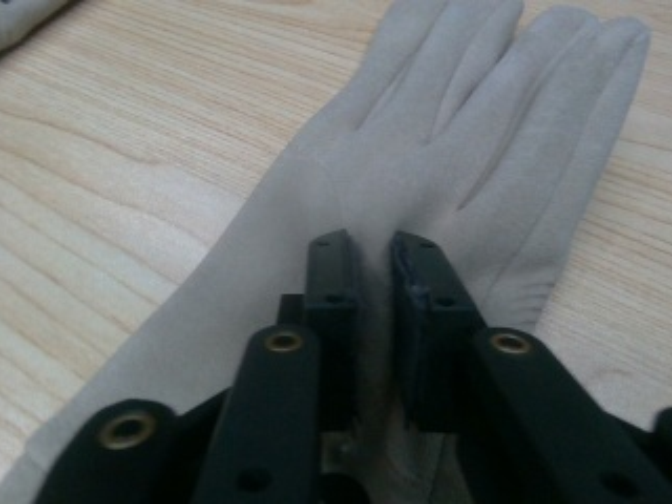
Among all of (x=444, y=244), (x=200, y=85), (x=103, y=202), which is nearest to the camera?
(x=444, y=244)

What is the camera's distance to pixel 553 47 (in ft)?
0.45

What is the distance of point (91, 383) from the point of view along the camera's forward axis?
9.6cm

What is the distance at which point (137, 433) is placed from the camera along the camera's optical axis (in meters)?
0.06

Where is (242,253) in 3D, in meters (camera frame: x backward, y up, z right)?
(-0.097, 0.000, -0.020)

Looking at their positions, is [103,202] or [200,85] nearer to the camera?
[103,202]

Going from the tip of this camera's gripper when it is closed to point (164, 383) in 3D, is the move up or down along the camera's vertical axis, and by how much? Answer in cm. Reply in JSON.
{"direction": "down", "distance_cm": 1.8}

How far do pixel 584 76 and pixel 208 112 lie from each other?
11.2 cm

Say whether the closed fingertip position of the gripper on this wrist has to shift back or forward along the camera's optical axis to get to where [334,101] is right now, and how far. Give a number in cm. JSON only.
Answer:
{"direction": "forward", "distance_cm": 2.2}

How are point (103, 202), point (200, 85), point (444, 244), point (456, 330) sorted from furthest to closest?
point (200, 85) > point (103, 202) > point (444, 244) > point (456, 330)

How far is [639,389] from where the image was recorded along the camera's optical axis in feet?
0.36

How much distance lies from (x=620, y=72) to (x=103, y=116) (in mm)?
155

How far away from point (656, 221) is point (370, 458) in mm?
116

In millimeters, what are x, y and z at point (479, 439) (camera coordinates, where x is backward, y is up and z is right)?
(-64, -26, 20)

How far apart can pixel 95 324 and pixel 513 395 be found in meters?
0.10

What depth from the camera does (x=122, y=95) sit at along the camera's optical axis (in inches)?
5.85

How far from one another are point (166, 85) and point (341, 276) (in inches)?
4.33

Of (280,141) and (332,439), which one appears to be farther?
(280,141)

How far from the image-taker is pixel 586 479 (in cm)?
4.6

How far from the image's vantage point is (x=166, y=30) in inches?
6.53

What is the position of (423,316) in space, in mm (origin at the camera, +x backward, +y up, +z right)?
(-73, -10, 14)

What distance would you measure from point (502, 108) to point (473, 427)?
0.09m

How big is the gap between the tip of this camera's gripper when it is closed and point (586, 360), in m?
0.06

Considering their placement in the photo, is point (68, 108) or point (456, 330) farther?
point (68, 108)

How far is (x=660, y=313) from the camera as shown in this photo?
0.12 meters

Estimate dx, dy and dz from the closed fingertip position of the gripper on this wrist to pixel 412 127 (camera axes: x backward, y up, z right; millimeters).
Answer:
(-7, 39, 14)

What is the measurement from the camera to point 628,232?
0.442 ft
